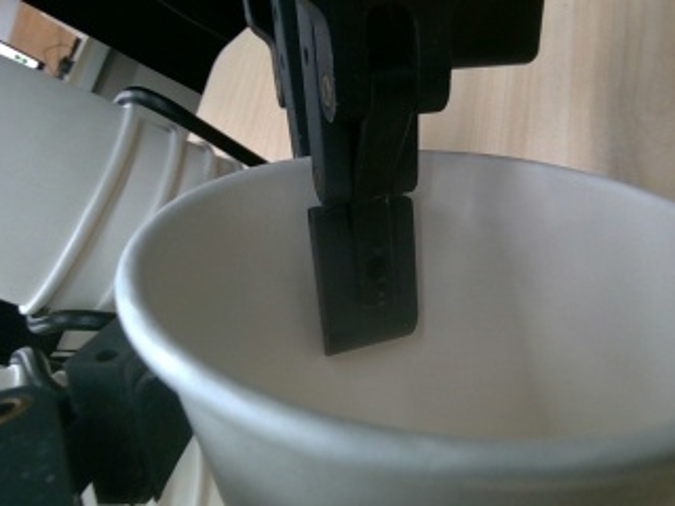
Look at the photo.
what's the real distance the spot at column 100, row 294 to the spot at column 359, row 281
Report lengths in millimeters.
109
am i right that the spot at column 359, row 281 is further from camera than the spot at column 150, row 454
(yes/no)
Yes
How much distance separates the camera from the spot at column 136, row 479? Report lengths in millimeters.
67
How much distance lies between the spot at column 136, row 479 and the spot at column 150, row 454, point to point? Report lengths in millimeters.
4
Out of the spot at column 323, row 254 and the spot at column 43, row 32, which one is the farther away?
spot at column 43, row 32
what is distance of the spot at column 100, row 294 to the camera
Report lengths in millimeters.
162
